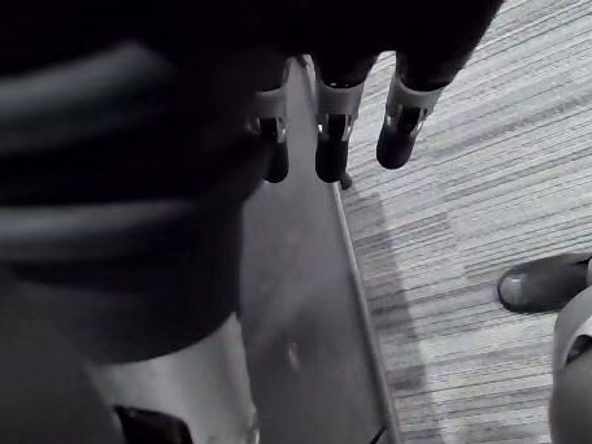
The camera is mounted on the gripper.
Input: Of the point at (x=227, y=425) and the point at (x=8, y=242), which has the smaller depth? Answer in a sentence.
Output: Of the point at (x=227, y=425) and the point at (x=8, y=242), the camera is closer to the point at (x=8, y=242).
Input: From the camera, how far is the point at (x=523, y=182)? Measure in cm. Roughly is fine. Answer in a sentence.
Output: The estimated depth of the point at (x=523, y=182) from the camera is 57 cm.
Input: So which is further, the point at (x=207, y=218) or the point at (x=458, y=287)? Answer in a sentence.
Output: Of the point at (x=207, y=218) and the point at (x=458, y=287), the more distant from the viewpoint is the point at (x=458, y=287).
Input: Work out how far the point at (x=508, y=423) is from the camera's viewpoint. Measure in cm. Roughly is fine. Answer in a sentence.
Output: The point at (x=508, y=423) has a depth from the camera of 54 cm.
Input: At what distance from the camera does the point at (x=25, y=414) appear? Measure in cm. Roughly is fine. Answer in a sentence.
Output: The camera sees the point at (x=25, y=414) at a depth of 10 cm.
